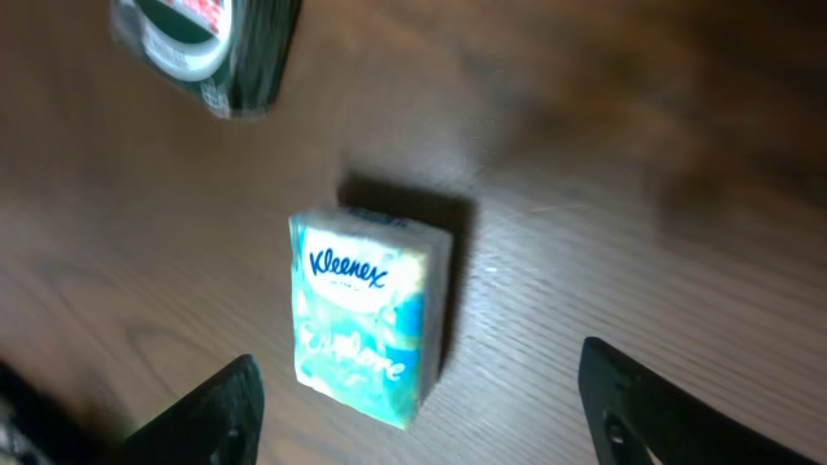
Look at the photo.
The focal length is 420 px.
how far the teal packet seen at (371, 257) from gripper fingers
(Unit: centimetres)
4.7 centimetres
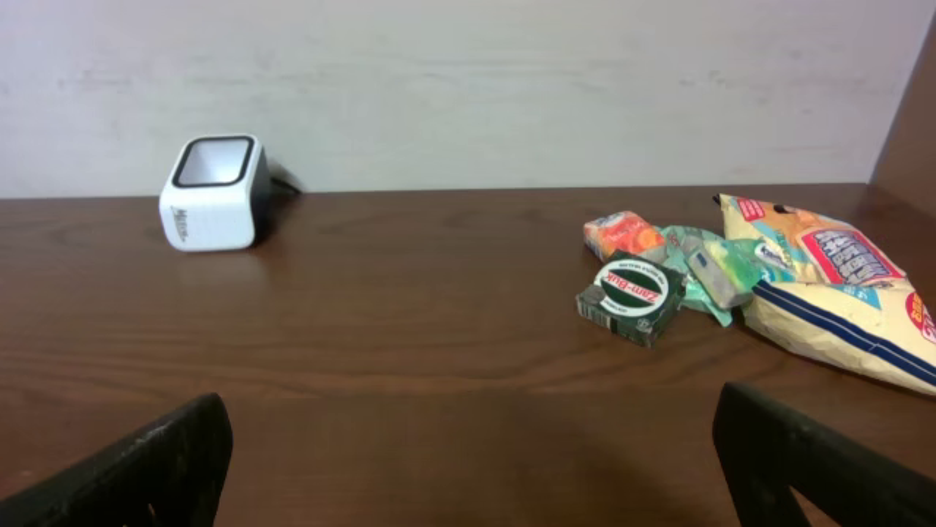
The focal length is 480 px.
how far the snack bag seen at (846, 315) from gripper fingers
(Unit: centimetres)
33.8 centimetres
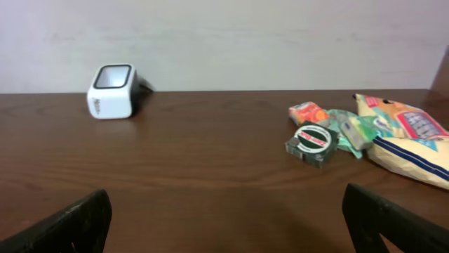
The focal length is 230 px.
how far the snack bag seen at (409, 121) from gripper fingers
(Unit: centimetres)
43.6 centimetres
